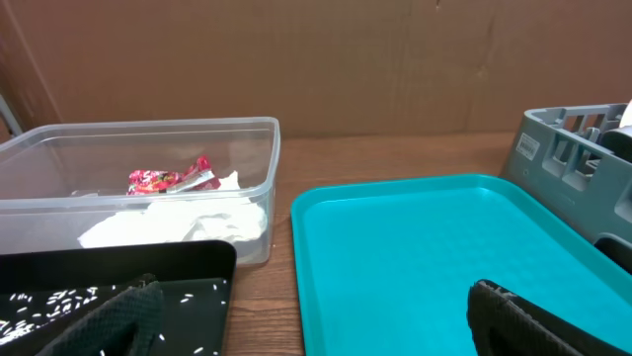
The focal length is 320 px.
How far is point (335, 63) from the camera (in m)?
0.56
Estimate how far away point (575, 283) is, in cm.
30.1
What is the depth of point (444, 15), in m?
0.52
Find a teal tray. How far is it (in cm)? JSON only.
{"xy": [400, 240], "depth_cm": 35.9}
